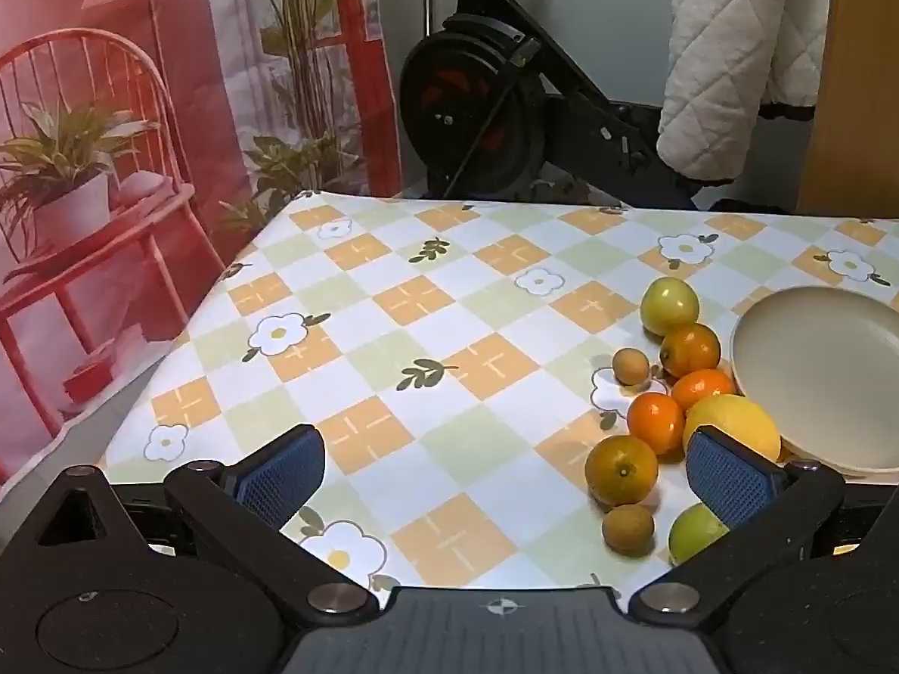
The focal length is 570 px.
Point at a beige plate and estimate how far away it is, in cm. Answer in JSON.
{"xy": [858, 392], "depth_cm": 36.1}
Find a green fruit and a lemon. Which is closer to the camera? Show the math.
Green fruit: pixel (669, 306), depth: about 41.2 cm
Lemon: pixel (736, 415), depth: about 30.7 cm
Depths: 30.7 < 41.2
Closer to the camera: lemon
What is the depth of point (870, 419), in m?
0.34
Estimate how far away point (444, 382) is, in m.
0.41
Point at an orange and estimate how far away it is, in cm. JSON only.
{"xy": [699, 385], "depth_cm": 35.2}
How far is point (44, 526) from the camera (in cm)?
6.4
